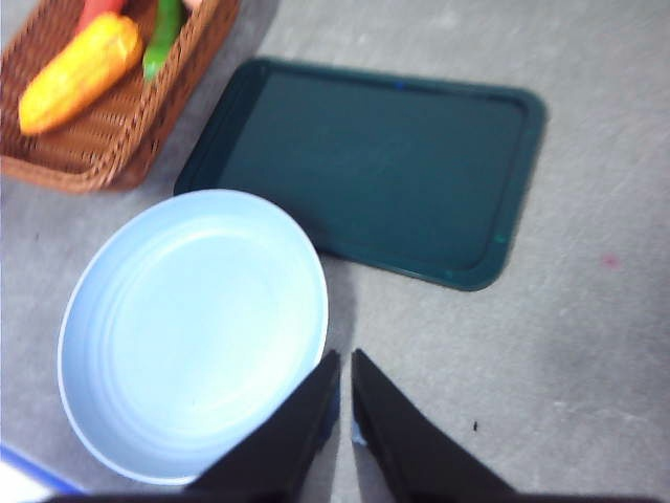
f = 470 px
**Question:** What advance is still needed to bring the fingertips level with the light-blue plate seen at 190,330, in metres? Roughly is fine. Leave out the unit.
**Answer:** 0.20

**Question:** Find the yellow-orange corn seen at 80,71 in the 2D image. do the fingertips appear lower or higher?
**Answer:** Lower.

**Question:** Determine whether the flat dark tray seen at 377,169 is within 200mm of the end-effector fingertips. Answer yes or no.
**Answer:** No.

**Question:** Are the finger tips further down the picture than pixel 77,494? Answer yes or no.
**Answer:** No.

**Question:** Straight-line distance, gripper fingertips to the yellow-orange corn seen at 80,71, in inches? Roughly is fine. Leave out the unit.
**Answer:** 16

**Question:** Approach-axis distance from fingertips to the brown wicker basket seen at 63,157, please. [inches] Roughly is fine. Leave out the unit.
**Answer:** 13

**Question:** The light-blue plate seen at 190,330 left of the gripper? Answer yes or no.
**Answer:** Yes.

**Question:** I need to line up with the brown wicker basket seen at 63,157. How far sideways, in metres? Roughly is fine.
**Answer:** 0.26 left

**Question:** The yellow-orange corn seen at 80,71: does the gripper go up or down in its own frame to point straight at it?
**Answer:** up

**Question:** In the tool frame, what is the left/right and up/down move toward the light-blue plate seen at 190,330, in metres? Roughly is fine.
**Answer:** 0.11 left / 0.11 down

